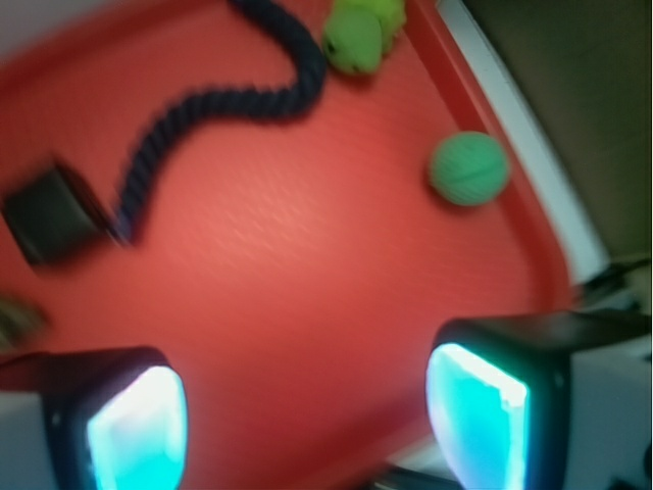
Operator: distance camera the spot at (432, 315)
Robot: About 201 millimeters from the camera.
